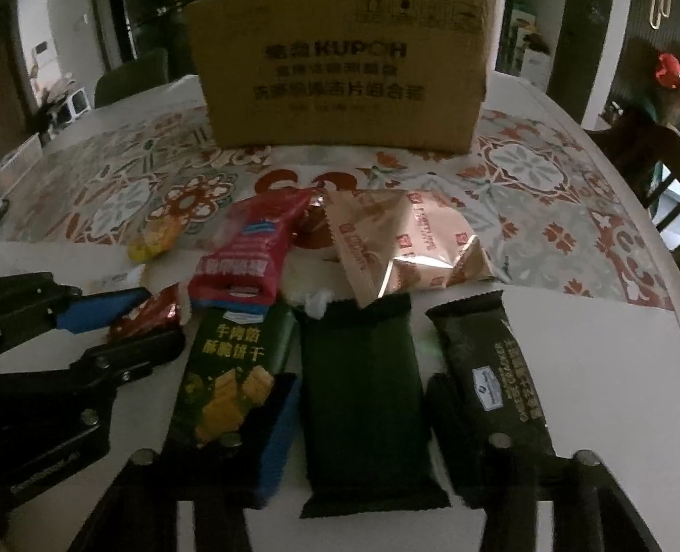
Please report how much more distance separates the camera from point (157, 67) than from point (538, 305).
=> Point (157, 67) is farther by 18.6 inches.
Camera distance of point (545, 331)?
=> About 5.1 inches.
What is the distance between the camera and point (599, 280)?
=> Depth: 5.8 inches.
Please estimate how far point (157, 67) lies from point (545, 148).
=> Close to 36.6 inches.
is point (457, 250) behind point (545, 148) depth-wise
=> Nope
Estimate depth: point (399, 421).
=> It's 3.9 inches away.
